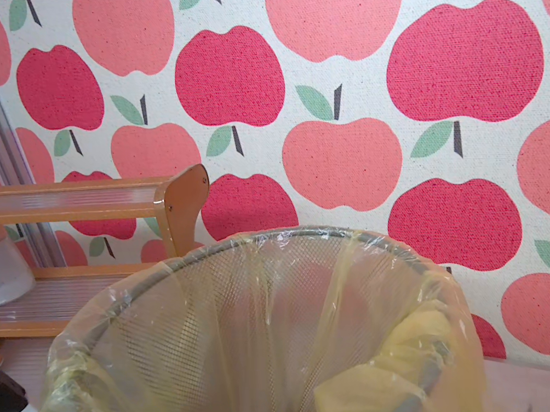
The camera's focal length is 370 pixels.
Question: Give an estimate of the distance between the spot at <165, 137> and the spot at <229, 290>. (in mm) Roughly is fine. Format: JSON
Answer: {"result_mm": 410}

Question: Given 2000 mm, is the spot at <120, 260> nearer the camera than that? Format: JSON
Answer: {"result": true}

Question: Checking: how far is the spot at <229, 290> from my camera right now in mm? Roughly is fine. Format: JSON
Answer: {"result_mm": 348}

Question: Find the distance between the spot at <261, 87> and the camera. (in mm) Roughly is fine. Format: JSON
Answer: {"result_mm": 581}

